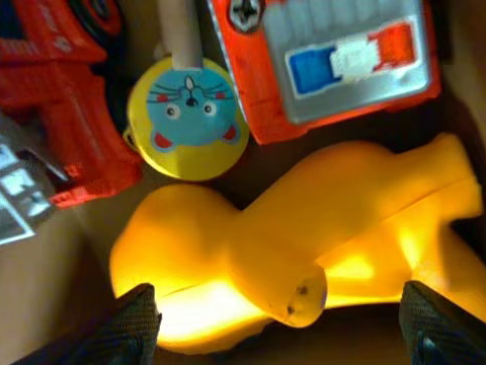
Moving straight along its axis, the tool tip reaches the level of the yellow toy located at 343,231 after 0.011 m.
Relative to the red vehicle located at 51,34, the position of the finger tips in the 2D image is lower.
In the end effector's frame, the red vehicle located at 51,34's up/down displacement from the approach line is 0.069 m up.
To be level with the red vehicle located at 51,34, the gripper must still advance 0.046 m.
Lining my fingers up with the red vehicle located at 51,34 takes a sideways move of 0.075 m to the left.
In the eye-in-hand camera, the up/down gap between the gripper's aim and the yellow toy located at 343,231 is 0.016 m up.
